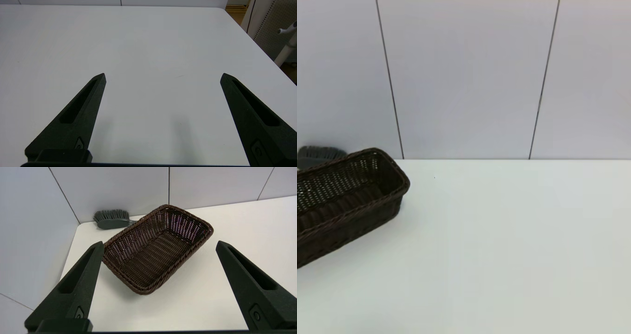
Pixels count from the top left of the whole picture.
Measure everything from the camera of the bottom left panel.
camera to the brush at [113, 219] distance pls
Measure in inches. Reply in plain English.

In camera coordinates, the brush at [113, 219] has a depth of 23.4 inches.

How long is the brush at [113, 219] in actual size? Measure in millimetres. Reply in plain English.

The length of the brush at [113, 219] is about 150 millimetres.

